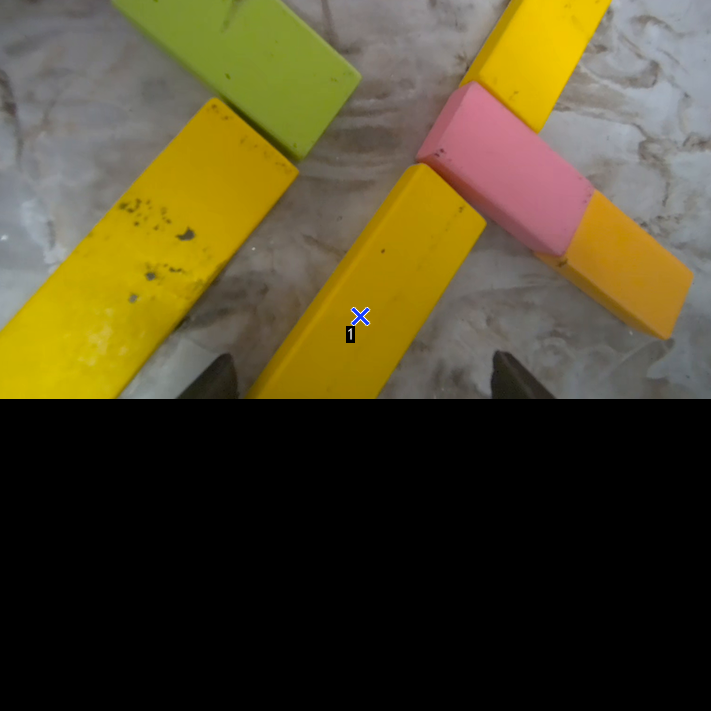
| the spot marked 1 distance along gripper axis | 5 mm. |
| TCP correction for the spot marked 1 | Left: 2 mm / up: 15 mm. |
